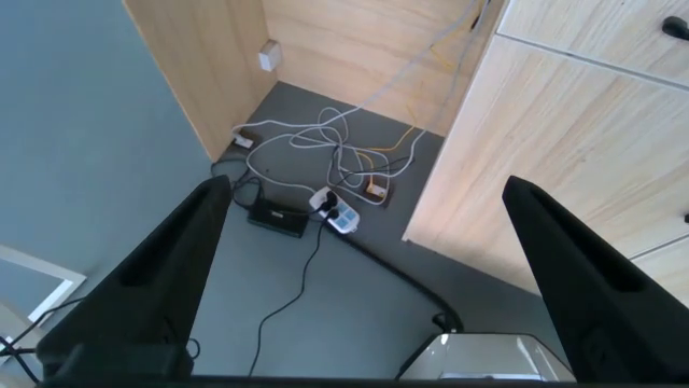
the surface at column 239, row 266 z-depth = 105.9 centimeters.
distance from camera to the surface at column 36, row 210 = 107.2 centimeters.
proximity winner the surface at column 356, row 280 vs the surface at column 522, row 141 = The surface at column 522, row 141.
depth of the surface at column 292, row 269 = 105.9 centimeters.
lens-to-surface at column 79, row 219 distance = 107.5 centimeters.
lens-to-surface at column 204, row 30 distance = 95.3 centimeters.
